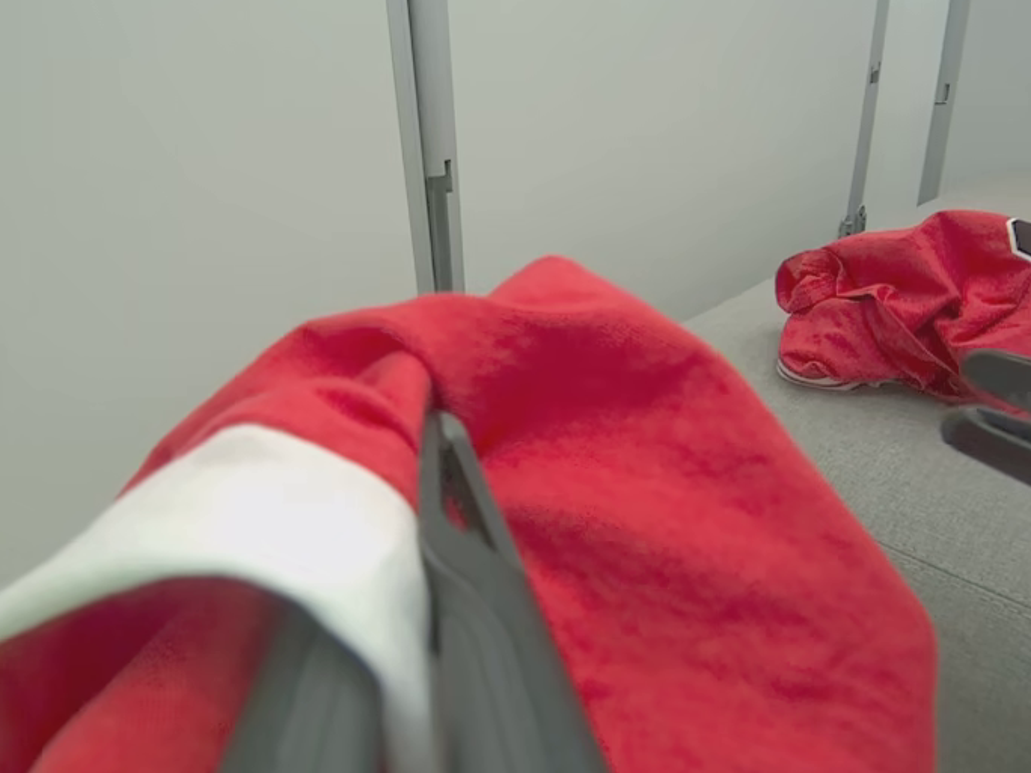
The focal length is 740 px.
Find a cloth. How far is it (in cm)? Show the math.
Position in the image: (927, 293)
Edges: (915, 226), (921, 390)
Size in pixels = sqrt((921 - 915)**2 + (390 - 226)**2) = 164 px
Physical size ~ 11.0 cm
Depth = focal length * physical size / size in pixels = 740 * 11.0 / 164 = 49.6 cm
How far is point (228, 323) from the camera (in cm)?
64.7
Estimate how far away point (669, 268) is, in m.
1.10
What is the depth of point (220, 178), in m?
0.61
